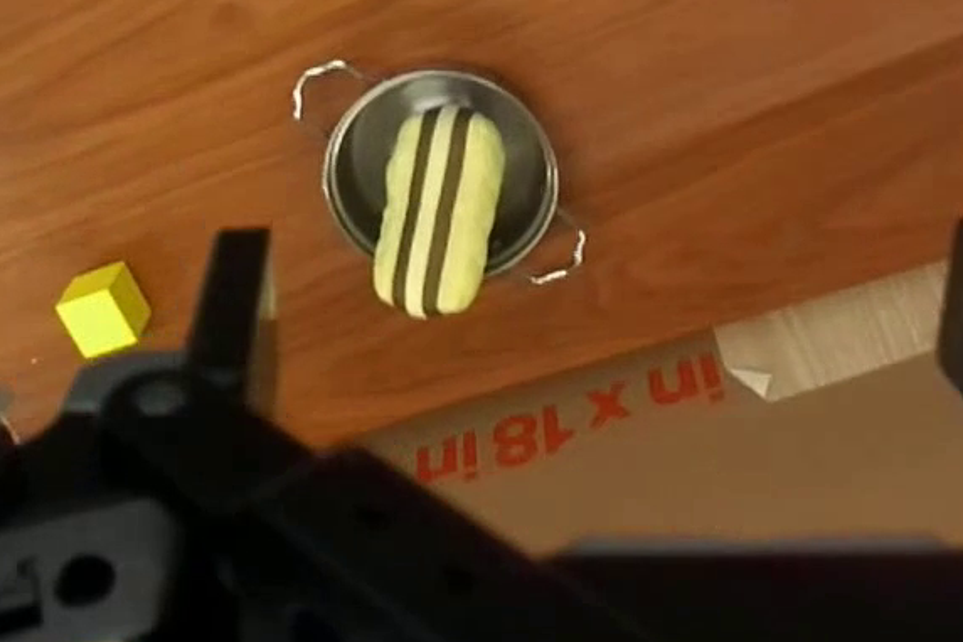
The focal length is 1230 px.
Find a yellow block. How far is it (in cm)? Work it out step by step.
Location: (103, 309)
Edge pixels: (66, 330), (142, 293)
Apparent size = sqrt((142 - 66)**2 + (330 - 293)**2) = 85 px
True size ~ 3.8 cm
Depth = focal length * true size / apparent size = 1230 * 3.8 / 85 = 55.0 cm
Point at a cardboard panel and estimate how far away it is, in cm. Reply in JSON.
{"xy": [664, 489], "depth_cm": 50.9}
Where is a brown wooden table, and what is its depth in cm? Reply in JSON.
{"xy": [24, 68], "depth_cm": 56.5}
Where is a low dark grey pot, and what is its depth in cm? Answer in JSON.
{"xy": [522, 186], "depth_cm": 53.2}
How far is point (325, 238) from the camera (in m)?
0.58
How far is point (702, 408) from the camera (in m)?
0.54
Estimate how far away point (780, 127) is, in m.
0.53
